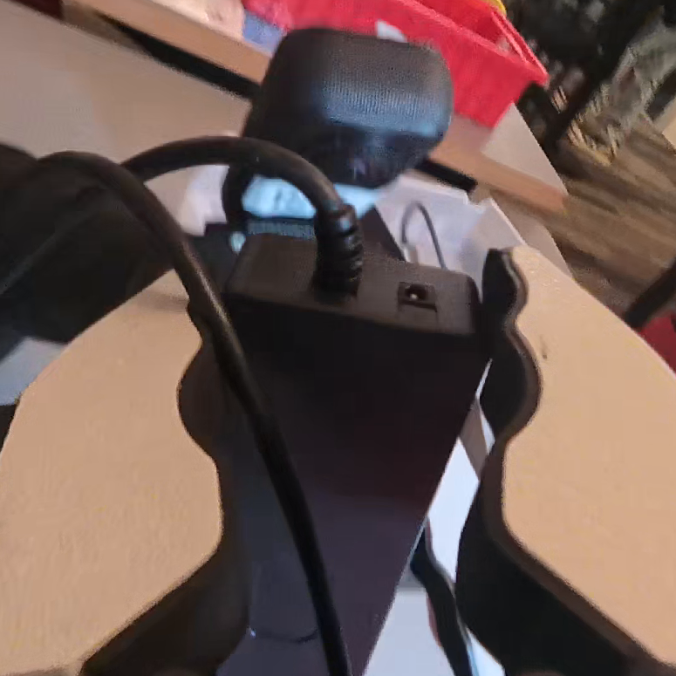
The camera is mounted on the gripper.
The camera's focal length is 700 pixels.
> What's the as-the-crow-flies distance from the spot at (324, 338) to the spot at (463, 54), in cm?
88.2 cm
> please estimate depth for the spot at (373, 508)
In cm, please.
14.1 cm
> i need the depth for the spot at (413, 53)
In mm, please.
161 mm
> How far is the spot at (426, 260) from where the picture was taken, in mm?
683 mm
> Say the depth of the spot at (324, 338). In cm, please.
12.3 cm
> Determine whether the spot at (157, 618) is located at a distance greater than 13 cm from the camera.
Nope
